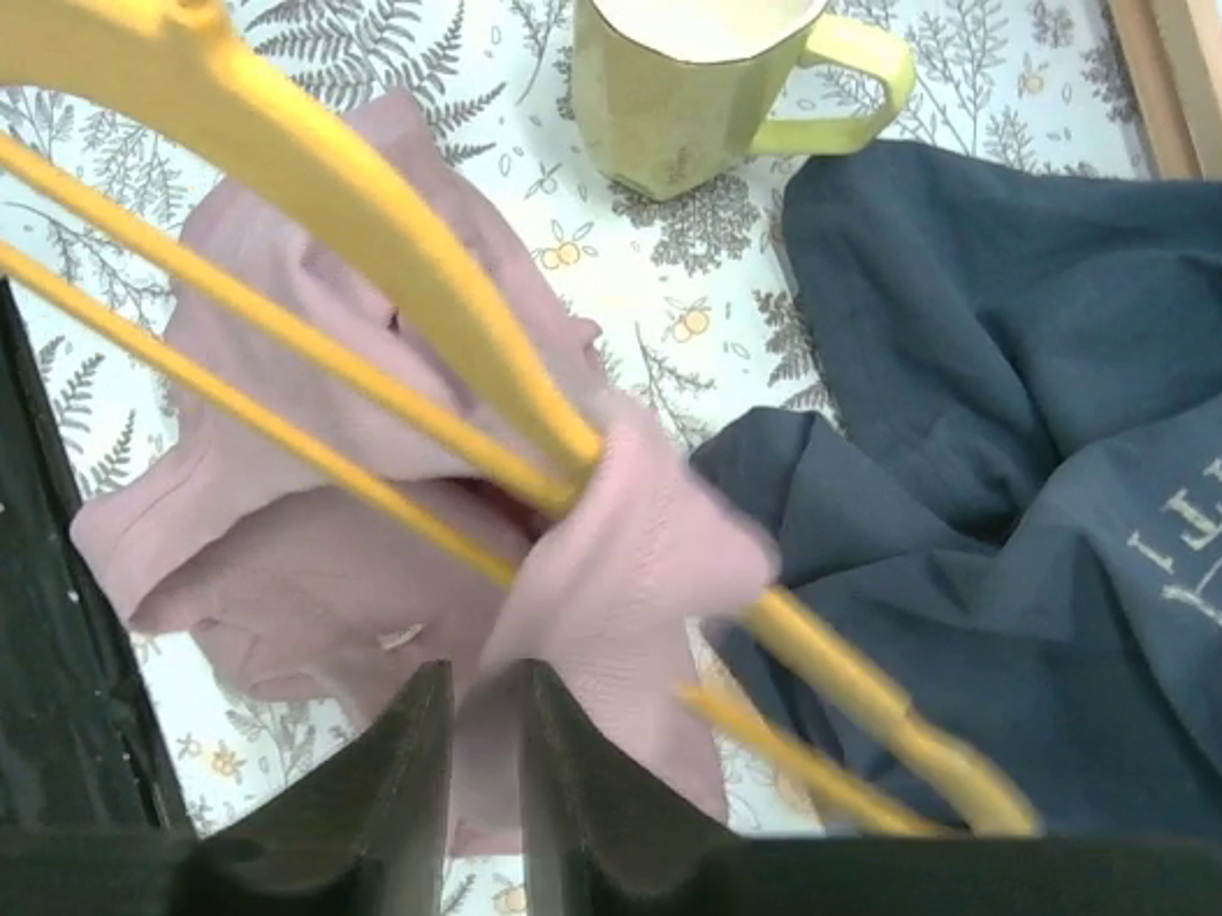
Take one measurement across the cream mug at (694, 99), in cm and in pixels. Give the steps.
Physical span ~ 11.8 cm
Endpoints: (571, 99), (907, 99)
Span in the image = 907 - 571 = 336 px
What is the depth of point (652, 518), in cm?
14.8
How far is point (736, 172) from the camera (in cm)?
38.5
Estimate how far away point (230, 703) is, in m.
0.377
